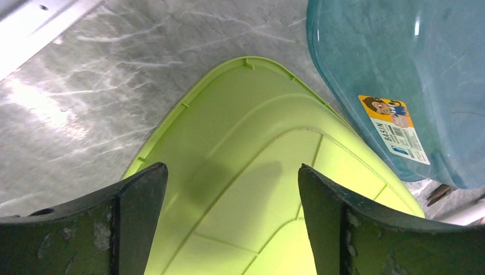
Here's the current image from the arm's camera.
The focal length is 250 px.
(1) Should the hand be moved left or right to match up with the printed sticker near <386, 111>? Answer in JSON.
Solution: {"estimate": "right"}
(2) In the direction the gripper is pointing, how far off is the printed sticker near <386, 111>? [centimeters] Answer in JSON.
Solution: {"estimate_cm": 10}
